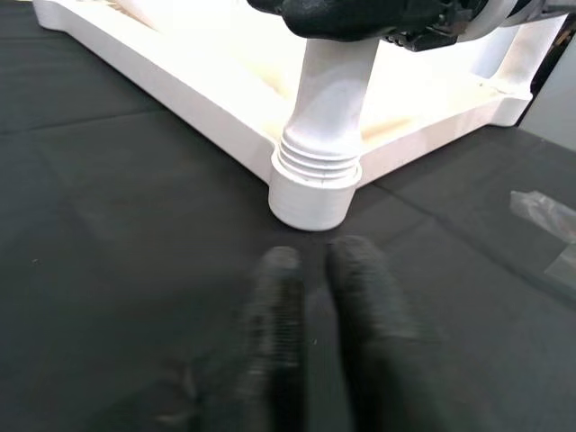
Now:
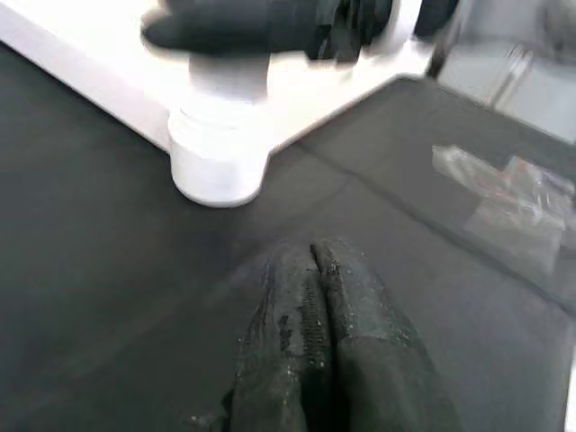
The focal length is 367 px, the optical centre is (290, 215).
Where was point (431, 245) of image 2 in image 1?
[509, 286]
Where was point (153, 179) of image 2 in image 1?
[250, 205]
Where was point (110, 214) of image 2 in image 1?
[214, 231]
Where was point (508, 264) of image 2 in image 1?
out of view
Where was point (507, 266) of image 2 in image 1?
out of view
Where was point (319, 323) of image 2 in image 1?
on the gripper
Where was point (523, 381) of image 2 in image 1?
out of view
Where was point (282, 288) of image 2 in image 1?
on the gripper
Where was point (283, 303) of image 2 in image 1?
on the gripper
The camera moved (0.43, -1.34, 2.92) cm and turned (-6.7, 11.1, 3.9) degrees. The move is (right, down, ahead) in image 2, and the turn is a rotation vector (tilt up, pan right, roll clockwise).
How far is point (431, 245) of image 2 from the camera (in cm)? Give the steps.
Same point in image 1: (509, 286)
Lens distortion: small
With the camera's turn undone = (509, 286) rotated by (6.7, -11.1, -3.9) degrees = (422, 227)
Shift in y = 227 - 245 = -18 px
Pixels from centre = 227 - 215 = 12 px
Depth = (focal length * move down - pixels from centre * move ahead) / shift = (367 * (-1.34) - 12 * 2.92) / (-18) = (-491.78 - 35.04) / (-18) = -526.82 / (-18) = 29.3 cm
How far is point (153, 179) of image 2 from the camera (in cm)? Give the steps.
Same point in image 1: (250, 205)
Lens distortion: small
With the camera's turn undone = (250, 205) rotated by (6.7, -11.1, -3.9) degrees = (173, 166)
Shift in x = 173 - 153 = 20 px
Pixels from centre = 173 - 290 = -117 px
Depth = (focal length * move right - pixels from centre * move ahead) / shift = (367 * 0.43 - (-117) * 2.92) / 20 = (157.81 - (-341.64)) / 20 = 499.45 / 20 = 25.0 cm
